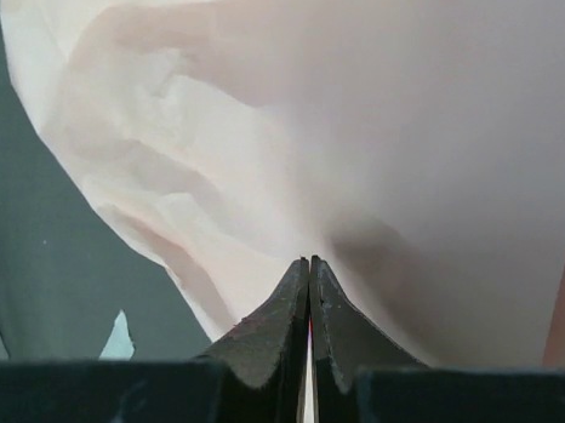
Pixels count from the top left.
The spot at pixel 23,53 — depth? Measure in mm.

Roughly 280 mm.

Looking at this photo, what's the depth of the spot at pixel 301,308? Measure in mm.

I'd say 103 mm.

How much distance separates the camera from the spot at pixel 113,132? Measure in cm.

Approximately 25.0 cm.

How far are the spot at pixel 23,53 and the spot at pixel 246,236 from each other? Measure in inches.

Estimated: 7.0 in.

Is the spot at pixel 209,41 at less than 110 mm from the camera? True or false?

False.

